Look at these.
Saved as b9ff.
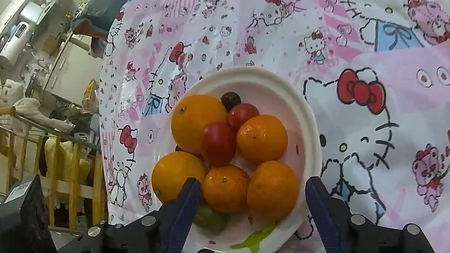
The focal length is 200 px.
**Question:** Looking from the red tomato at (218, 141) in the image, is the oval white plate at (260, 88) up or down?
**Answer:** up

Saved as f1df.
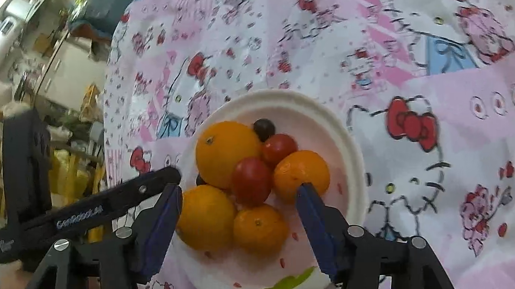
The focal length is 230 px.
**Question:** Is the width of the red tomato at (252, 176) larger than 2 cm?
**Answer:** yes

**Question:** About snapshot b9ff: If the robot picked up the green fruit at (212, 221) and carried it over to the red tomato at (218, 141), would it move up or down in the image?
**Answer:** up

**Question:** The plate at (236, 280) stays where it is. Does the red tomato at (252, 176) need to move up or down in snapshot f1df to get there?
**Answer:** down

